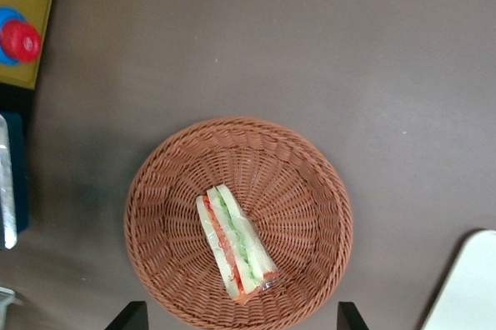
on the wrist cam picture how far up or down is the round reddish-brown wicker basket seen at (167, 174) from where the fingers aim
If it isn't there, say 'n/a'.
Up by 1.8 inches

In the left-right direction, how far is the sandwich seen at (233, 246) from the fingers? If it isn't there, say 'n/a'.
Left by 1.1 inches

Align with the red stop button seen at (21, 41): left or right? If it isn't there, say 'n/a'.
Left

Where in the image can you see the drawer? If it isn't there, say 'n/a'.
n/a

